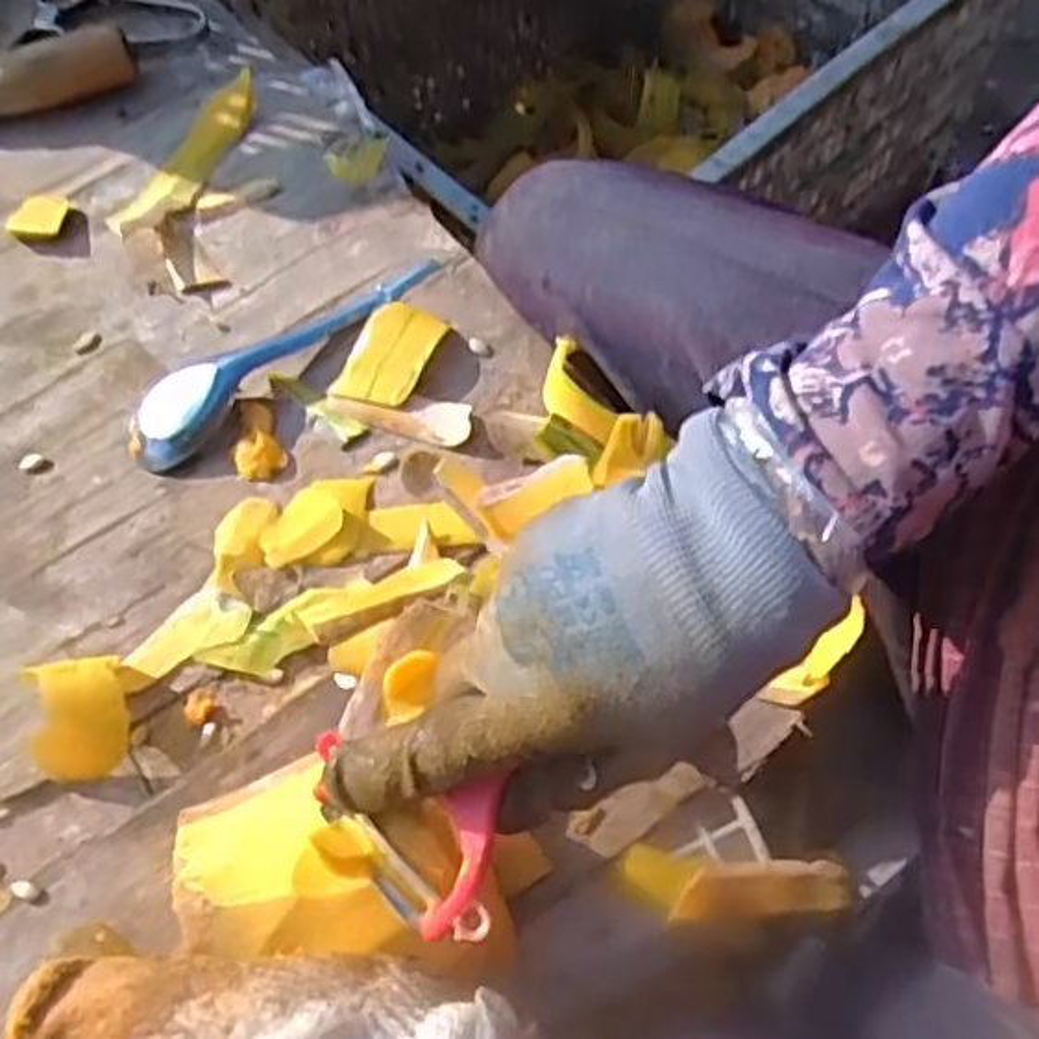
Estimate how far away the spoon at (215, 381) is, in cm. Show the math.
Opposite edges: (152, 473), (435, 258)
Actual size across the line of sight ≈ 16.6 cm
Size in the image = sqrt((435 - 152)^2 + (473 - 258)^2) = 355 px
Focal length ≈ 1030 px
Distance from the camera = focal length * actual size / size in the image = 1030 * 16.6 / 355 = 48.2 cm
